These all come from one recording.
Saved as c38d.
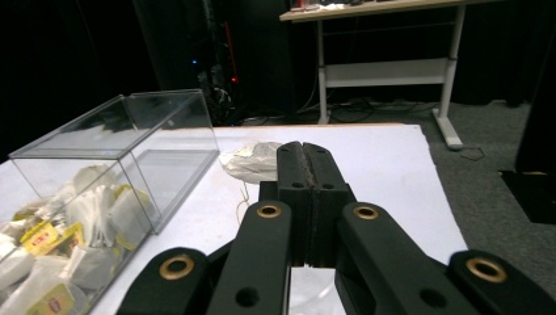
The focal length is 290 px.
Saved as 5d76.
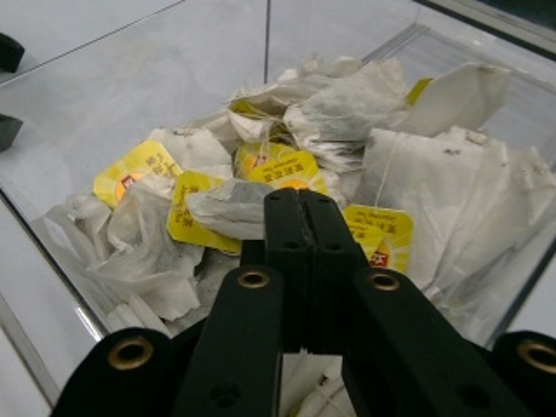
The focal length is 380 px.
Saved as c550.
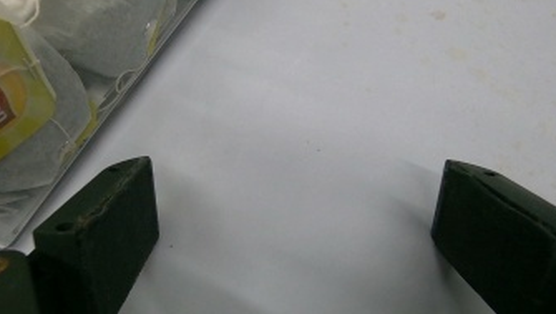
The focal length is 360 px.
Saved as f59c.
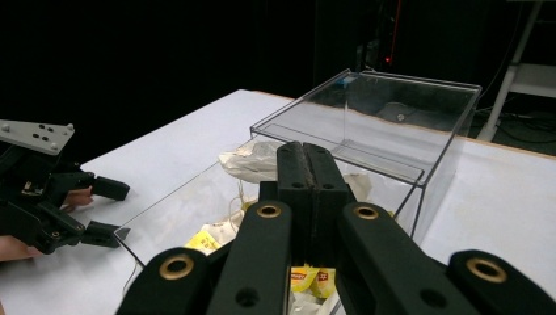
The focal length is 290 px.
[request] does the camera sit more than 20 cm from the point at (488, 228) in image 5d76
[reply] No.
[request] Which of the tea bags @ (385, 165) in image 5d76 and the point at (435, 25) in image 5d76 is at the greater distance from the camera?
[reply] The point at (435, 25) in image 5d76.
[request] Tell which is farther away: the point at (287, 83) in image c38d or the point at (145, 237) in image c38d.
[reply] The point at (287, 83) in image c38d.
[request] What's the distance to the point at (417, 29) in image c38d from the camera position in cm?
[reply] 174 cm.
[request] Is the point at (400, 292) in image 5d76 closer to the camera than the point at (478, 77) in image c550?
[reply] Yes.
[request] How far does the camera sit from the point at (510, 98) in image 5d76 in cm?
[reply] 28 cm.
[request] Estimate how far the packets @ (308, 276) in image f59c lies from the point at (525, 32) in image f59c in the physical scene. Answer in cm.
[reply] 173 cm.
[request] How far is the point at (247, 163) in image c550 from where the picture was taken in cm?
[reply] 11 cm.
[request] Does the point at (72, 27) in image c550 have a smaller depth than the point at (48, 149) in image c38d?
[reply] Yes.
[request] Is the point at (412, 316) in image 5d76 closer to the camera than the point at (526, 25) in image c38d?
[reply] Yes.
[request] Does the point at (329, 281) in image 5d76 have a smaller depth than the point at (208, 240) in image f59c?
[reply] Yes.
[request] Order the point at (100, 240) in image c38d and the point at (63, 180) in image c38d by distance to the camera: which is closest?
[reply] The point at (100, 240) in image c38d.
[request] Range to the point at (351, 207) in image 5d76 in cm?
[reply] 15 cm.
